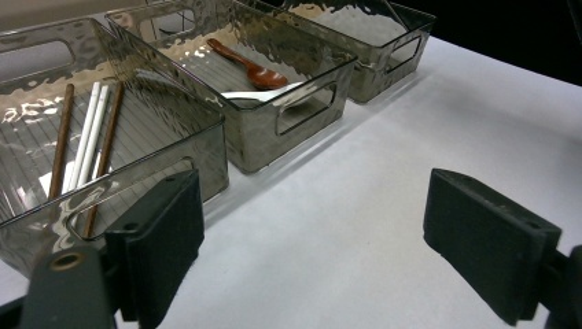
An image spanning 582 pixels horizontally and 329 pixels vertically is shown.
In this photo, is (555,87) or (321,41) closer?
(321,41)

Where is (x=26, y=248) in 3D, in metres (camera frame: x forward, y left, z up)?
(0.164, 0.147, -0.047)

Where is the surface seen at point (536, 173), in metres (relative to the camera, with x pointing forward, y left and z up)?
(0.314, -0.261, -0.009)

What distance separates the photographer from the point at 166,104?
0.306 metres

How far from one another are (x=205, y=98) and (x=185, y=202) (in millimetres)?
189

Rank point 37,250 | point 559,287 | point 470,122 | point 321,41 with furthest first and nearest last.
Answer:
1. point 470,122
2. point 321,41
3. point 37,250
4. point 559,287

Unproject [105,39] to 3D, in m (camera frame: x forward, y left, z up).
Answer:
(0.342, 0.215, 0.146)

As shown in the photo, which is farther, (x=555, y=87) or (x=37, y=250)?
(x=555, y=87)

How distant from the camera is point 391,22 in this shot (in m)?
0.448

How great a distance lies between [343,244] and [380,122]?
0.581ft

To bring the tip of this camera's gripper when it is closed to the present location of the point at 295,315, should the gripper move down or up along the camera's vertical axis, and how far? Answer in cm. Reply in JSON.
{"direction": "down", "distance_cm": 9.5}

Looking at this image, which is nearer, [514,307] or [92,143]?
[514,307]

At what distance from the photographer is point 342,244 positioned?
0.791ft

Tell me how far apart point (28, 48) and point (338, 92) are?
1.128 ft

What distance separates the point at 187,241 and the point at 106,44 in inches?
14.23

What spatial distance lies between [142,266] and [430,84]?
0.455m

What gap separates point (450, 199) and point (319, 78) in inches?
8.32

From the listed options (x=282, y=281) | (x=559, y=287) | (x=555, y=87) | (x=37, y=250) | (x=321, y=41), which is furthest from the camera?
(x=555, y=87)

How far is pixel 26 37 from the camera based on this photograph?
1.016 ft

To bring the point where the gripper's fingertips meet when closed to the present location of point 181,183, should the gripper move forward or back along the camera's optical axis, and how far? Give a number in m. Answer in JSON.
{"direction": "back", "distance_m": 0.025}

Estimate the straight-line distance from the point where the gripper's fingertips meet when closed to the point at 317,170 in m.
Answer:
0.184

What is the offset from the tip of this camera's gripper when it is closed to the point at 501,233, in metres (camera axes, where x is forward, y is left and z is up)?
(-0.046, -0.039, -0.008)

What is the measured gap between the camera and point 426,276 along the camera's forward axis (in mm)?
227

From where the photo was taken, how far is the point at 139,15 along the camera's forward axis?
37.3 centimetres

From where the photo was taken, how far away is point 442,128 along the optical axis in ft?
1.178

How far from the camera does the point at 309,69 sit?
0.367m

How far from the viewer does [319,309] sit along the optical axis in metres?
0.205
